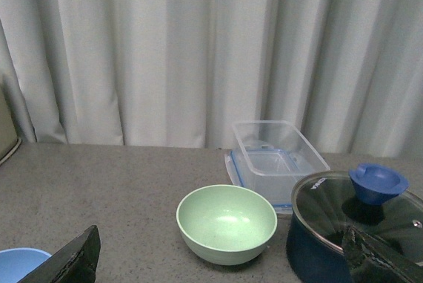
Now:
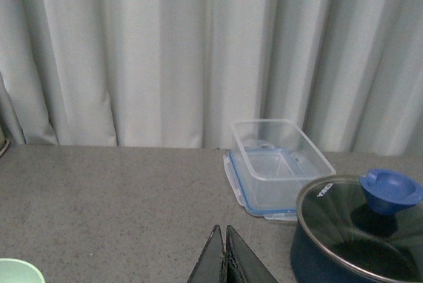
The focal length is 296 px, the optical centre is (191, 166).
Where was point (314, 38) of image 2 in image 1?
[312, 44]
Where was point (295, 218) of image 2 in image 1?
[291, 212]
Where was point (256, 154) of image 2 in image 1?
[256, 154]
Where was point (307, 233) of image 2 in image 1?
[301, 222]
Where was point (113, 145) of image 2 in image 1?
[120, 144]
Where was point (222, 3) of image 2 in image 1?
[225, 10]
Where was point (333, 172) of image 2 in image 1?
[328, 169]
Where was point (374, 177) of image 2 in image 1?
[363, 170]
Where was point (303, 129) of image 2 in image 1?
[301, 131]
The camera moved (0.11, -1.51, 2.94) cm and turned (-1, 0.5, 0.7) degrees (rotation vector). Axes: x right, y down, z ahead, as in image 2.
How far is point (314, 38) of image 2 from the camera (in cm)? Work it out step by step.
Match in image 1: (312, 44)
Lens distortion: small
Corrected for the turn = (312, 44) rotated by (1, -0.5, -0.7) degrees = (308, 37)
Disparity in x = 308 - 314 = -6 px, too small to triangulate
Depth: about 54.2 cm
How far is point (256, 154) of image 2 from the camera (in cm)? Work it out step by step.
Match in image 1: (256, 154)
Lens distortion: small
Corrected for the turn = (256, 154) rotated by (1, -0.5, -0.7) degrees = (253, 148)
Disparity in y = 148 - 154 = -6 px, too small to triangulate
Depth: about 64.0 cm
